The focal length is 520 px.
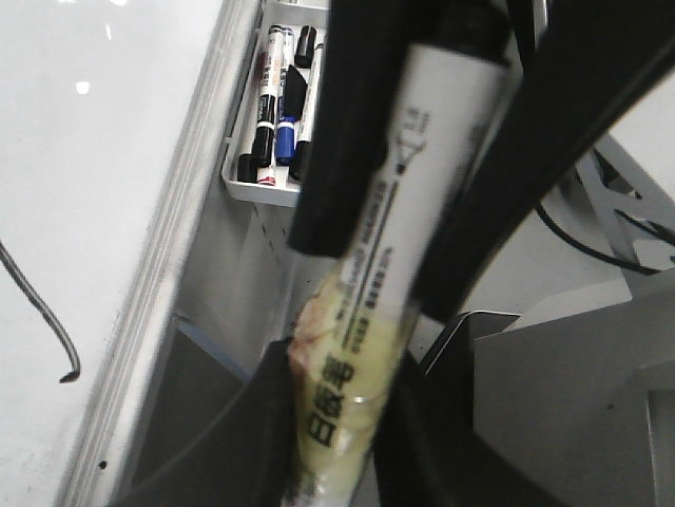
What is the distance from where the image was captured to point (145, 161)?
220mm

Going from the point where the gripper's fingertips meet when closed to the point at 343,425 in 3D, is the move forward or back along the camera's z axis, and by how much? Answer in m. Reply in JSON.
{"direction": "back", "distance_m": 0.032}

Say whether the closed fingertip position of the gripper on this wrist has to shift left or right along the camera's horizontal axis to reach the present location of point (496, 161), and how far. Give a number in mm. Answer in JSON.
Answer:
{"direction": "right", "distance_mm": 21}

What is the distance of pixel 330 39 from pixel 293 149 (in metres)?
0.369

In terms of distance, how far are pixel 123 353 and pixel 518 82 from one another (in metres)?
0.173

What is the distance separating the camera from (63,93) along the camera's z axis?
0.653 feet

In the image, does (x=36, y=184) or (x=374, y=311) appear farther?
(x=36, y=184)

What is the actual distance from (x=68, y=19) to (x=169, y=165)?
67 mm

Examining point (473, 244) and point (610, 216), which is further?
point (610, 216)

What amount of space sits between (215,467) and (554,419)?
60.5 centimetres

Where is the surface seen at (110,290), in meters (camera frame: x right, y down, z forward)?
(-0.085, 0.022, 0.195)

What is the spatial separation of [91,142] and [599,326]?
0.517m

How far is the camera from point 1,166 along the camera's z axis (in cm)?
17.8

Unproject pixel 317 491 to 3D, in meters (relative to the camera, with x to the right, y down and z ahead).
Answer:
(-0.003, 0.044, 0.090)

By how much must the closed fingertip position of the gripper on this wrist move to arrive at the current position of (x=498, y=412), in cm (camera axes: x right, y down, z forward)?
(22.0, 21.3, 60.0)

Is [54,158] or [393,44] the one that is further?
[54,158]

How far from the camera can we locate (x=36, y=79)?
0.633 feet

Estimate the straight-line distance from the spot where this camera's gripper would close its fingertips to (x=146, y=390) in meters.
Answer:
0.108

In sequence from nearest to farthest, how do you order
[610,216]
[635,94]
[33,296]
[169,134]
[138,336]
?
[635,94] → [33,296] → [138,336] → [169,134] → [610,216]

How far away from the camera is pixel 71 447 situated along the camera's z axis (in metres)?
0.174

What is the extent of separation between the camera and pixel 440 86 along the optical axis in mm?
66

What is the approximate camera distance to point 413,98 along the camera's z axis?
67mm

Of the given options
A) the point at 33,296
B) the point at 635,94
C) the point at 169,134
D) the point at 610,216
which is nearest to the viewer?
the point at 635,94

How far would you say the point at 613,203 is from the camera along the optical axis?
1.360 ft

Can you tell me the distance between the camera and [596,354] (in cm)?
53.9

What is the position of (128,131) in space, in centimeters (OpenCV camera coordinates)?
(-8.6, -4.2, 21.5)
